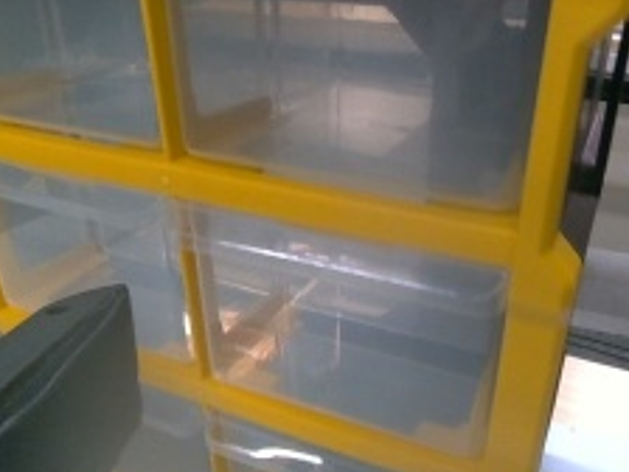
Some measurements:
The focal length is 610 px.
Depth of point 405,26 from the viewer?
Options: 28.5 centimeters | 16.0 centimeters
16.0 centimeters
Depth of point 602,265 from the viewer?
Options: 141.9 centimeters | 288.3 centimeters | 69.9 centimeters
141.9 centimeters
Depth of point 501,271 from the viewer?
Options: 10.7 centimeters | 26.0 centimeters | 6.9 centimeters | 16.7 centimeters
16.7 centimeters
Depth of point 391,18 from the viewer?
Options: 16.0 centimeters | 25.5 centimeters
16.0 centimeters
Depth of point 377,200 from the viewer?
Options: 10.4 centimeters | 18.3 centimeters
18.3 centimeters
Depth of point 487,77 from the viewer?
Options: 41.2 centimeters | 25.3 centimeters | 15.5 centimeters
15.5 centimeters
